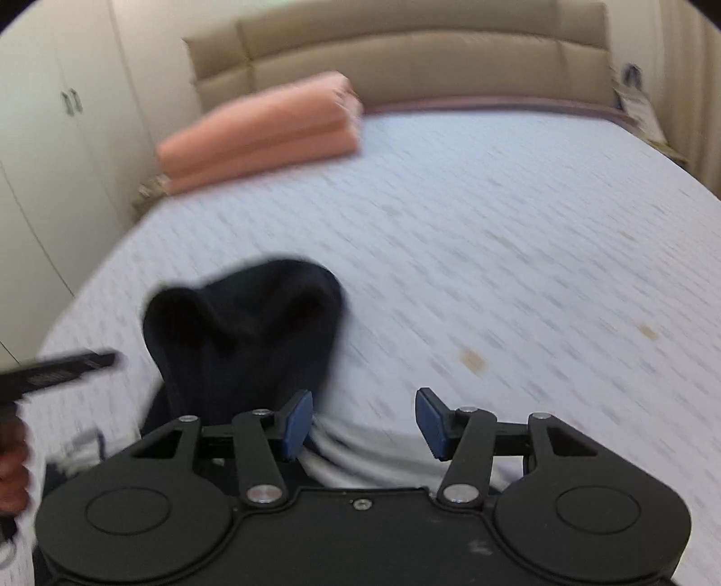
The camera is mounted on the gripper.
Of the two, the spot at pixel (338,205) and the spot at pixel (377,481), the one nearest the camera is the spot at pixel (377,481).
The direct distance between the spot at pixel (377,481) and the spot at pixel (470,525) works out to 245 mm.
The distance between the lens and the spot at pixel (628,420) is 254 mm.
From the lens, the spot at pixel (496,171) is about 665 mm away.
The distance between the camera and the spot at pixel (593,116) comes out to 978 mm.
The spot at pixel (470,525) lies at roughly 48 mm from the camera.
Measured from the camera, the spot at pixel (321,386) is 346 mm away.
